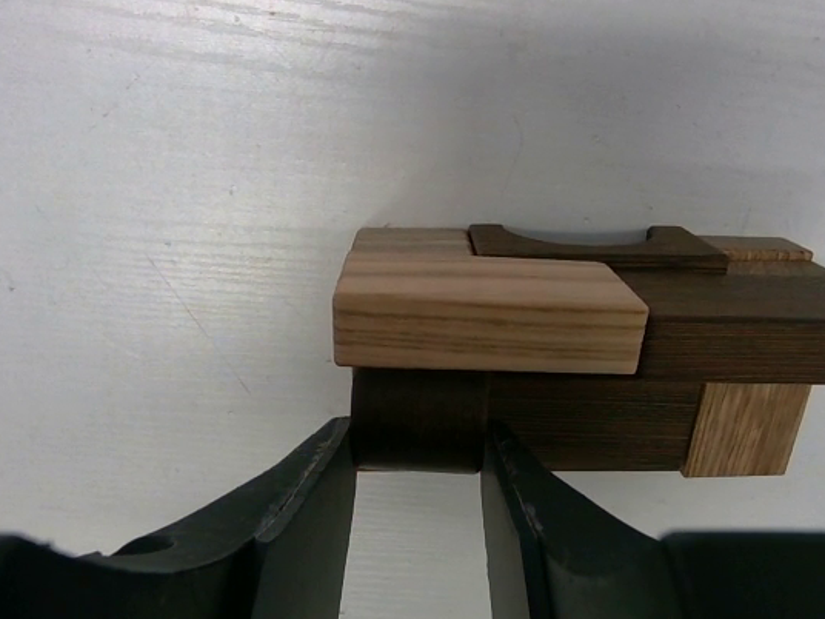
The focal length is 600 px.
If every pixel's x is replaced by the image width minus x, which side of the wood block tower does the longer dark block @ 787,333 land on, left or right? Left.
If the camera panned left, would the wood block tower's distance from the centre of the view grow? Yes.
